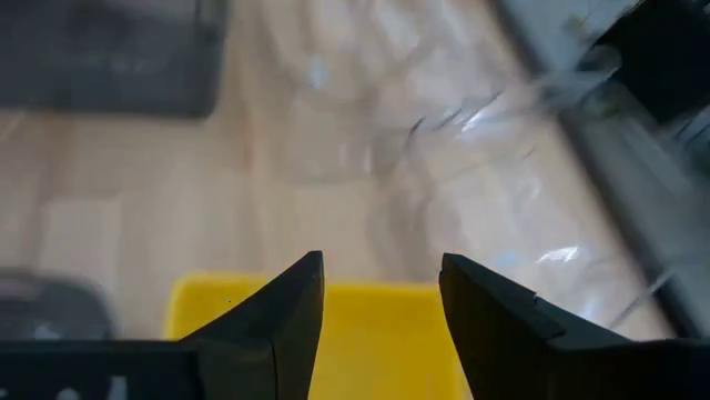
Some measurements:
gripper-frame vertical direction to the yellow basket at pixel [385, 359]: down
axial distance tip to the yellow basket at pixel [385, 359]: 93 mm
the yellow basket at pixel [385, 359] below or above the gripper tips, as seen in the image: below
